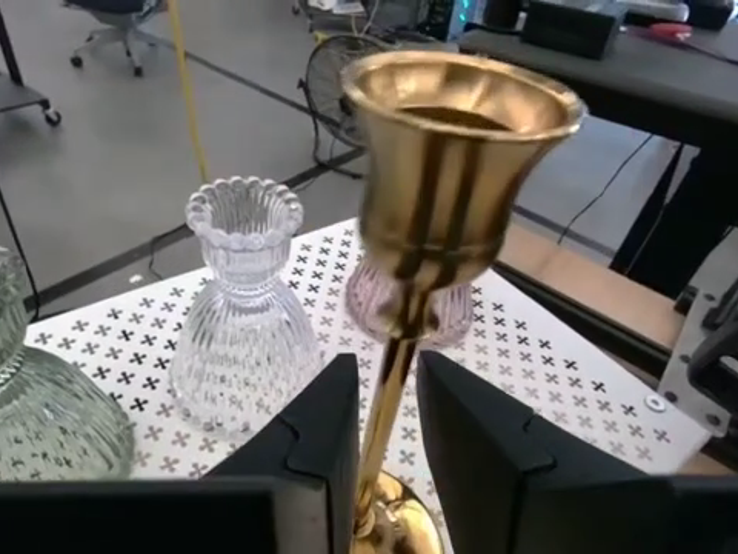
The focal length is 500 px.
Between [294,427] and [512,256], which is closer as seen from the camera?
[294,427]

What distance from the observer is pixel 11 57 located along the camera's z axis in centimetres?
229.9

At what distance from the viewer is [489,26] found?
2.409ft

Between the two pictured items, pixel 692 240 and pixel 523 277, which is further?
pixel 692 240

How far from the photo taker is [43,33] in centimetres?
323.5

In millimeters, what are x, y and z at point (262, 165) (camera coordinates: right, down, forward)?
(-505, -523, 2318)

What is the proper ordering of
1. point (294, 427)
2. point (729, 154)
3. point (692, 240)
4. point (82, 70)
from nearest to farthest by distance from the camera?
point (294, 427) < point (729, 154) < point (692, 240) < point (82, 70)

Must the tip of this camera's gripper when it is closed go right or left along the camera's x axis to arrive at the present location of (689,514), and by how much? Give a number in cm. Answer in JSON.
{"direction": "right", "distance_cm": 2.0}

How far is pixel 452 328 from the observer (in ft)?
0.837

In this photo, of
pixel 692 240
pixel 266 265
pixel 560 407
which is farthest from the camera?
pixel 692 240

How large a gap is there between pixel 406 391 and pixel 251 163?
2244 millimetres

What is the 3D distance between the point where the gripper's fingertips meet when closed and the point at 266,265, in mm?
78

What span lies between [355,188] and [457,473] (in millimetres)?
2226

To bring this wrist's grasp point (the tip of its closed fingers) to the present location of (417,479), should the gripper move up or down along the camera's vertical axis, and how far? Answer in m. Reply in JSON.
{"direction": "down", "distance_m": 0.059}

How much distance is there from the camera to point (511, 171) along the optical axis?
67mm

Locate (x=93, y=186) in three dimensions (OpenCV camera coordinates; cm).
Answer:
(-115.5, -37.6, 200.6)

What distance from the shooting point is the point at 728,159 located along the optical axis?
2.066 feet

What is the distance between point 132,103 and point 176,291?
2.838m

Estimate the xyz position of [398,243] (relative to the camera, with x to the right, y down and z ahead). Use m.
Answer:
(0.004, -0.005, 0.075)

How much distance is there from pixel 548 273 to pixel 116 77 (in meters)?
3.128

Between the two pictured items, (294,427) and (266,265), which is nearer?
(294,427)

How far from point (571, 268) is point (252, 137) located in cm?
223.5

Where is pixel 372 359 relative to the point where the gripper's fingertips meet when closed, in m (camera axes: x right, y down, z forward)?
(-0.002, 0.019, 0.131)

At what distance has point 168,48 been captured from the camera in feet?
10.926

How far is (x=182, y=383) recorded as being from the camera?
201 millimetres

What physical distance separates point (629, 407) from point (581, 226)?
2214 mm

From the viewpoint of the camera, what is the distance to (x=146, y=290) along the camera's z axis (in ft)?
0.816
